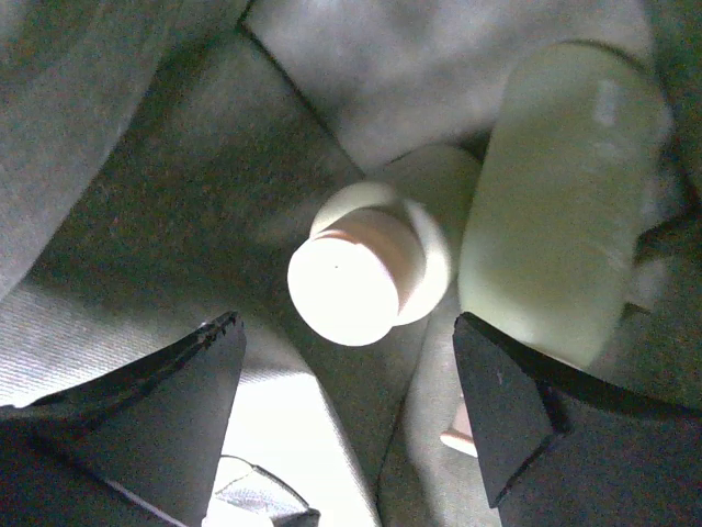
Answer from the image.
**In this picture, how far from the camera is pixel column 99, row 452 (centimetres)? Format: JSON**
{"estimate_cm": 6.3}

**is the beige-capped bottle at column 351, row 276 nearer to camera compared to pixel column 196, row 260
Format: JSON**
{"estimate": true}

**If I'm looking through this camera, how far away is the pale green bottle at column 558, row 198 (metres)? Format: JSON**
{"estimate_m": 0.167}

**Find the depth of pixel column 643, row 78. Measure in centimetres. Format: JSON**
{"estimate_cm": 18.4}

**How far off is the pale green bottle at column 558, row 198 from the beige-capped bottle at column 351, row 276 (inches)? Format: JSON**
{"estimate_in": 3.5}

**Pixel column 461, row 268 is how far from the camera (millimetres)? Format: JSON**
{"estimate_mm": 185}

